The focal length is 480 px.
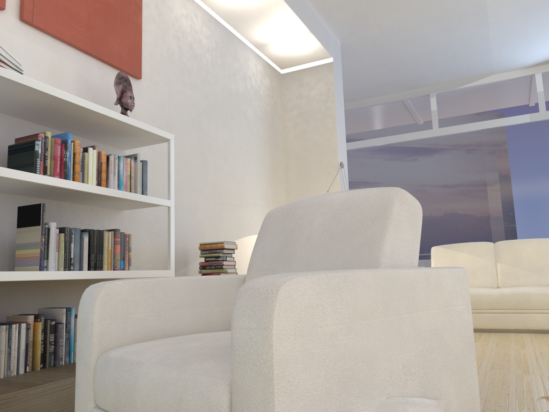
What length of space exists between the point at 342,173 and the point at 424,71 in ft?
8.95

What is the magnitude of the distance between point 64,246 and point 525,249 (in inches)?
170

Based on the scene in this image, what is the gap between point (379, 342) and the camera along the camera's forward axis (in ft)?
3.53

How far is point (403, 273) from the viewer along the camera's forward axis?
3.90ft

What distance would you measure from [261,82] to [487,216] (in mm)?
10159

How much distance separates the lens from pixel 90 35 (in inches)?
128

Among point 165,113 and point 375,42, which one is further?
point 375,42

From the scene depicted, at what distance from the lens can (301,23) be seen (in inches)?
201

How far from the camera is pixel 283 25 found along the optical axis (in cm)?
512

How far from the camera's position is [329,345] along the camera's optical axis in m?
0.96

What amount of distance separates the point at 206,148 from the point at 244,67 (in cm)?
135

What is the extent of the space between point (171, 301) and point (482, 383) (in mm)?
1692

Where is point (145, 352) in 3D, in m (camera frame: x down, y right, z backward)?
(0.39, -0.34, -1.26)

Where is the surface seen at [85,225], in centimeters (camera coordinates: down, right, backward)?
(12, -123, -310)

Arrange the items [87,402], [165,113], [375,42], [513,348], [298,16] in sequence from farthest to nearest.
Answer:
[375,42] → [298,16] → [165,113] → [513,348] → [87,402]

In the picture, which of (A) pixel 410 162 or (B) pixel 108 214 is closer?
(B) pixel 108 214

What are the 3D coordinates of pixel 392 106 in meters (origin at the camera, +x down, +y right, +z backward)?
(-1.78, 2.11, -8.50)

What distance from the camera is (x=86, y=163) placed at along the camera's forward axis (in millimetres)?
2650

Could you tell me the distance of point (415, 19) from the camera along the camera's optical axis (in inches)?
226

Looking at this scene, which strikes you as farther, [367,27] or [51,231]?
[367,27]

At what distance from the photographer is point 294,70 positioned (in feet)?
20.2

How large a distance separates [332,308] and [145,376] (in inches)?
20.1

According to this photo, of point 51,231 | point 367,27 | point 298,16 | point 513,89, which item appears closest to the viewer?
point 51,231
